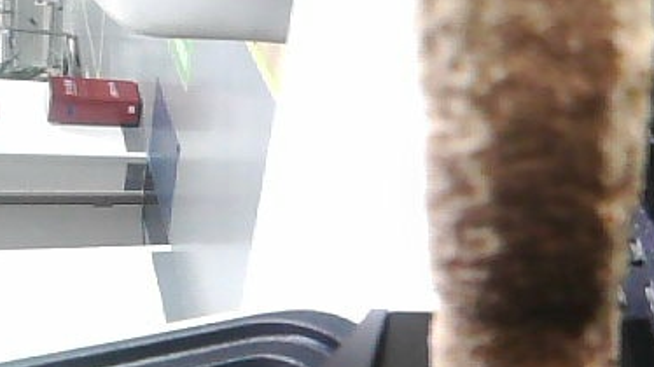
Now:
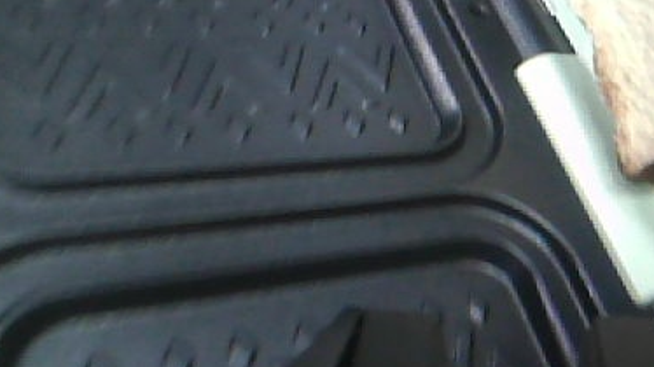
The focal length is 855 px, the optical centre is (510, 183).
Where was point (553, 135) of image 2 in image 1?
out of view
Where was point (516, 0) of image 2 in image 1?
out of view
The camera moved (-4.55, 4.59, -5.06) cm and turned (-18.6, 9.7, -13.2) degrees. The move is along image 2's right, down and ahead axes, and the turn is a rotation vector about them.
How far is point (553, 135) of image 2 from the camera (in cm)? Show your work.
Match in image 1: out of view, so can't triangulate
Estimated depth: about 23.0 cm
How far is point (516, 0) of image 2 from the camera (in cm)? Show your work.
Match in image 1: out of view, so can't triangulate
Estimated depth: about 25.4 cm
